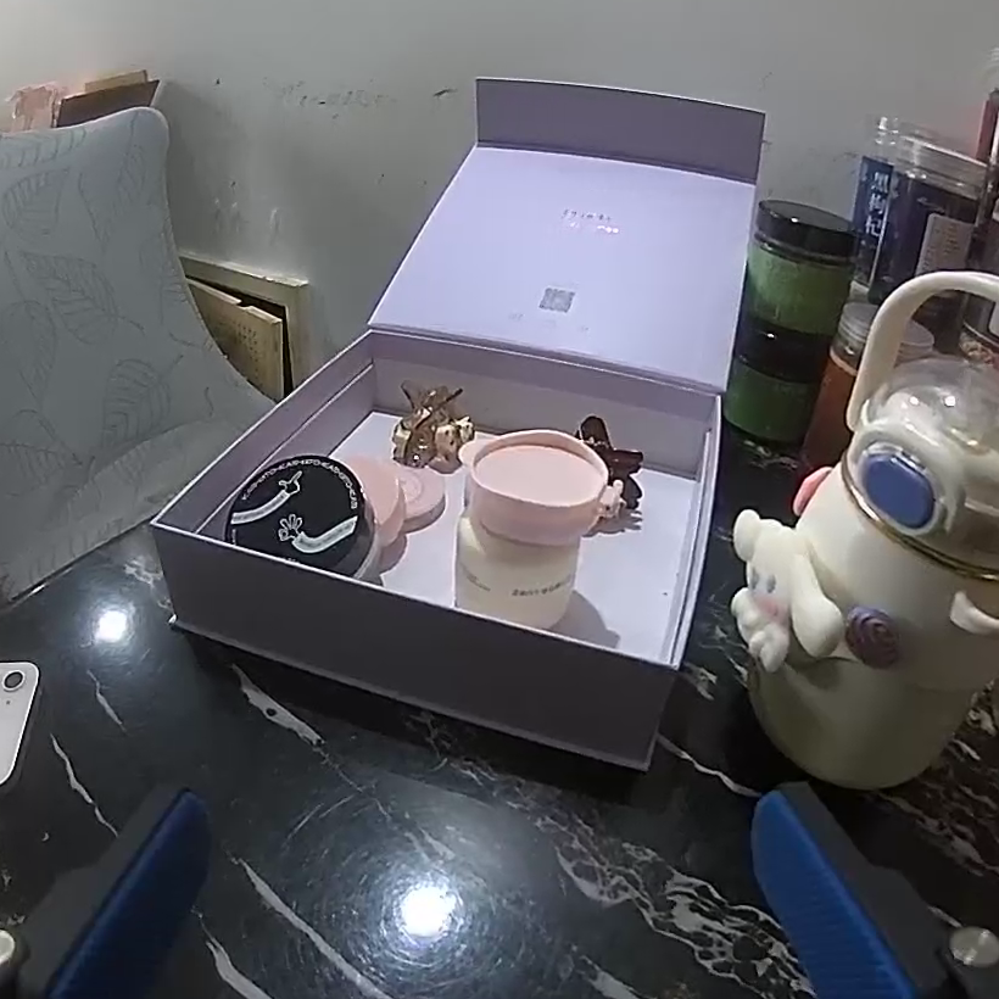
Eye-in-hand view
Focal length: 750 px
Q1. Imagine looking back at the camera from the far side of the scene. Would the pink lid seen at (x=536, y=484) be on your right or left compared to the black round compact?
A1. left

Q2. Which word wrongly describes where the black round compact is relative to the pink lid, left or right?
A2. right

